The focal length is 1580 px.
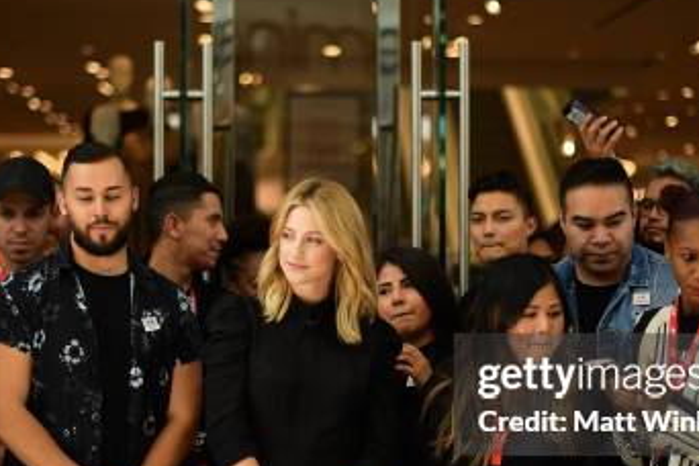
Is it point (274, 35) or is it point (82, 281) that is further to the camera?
point (274, 35)

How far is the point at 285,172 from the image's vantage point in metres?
5.13

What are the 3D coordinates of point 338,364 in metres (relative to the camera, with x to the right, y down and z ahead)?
(-0.02, 0.28, 3.36)

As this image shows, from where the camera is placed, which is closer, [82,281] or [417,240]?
[82,281]

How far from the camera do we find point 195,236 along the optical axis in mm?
4338

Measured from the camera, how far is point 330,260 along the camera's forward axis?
3408 mm

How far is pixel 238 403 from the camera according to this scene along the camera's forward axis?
3.32 m

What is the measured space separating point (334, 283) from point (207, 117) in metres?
1.72

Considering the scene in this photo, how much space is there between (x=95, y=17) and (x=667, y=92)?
21.0ft

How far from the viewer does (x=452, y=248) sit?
6.14m

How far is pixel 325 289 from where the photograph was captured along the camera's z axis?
3.41 metres

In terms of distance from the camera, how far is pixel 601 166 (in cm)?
415

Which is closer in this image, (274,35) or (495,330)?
(495,330)

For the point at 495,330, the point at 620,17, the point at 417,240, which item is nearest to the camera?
the point at 495,330

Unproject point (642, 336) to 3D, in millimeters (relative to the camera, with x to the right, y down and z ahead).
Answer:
(652, 229, 3512)

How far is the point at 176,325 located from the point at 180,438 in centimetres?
26

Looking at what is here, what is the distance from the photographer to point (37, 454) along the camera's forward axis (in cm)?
332

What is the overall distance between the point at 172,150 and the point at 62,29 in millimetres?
3125

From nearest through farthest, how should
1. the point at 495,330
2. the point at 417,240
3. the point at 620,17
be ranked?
the point at 495,330
the point at 417,240
the point at 620,17

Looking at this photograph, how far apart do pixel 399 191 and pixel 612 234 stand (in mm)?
1137

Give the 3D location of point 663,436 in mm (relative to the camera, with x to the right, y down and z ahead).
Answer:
(659, 427, 3314)

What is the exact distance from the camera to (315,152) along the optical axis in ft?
16.9

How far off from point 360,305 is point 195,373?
44cm
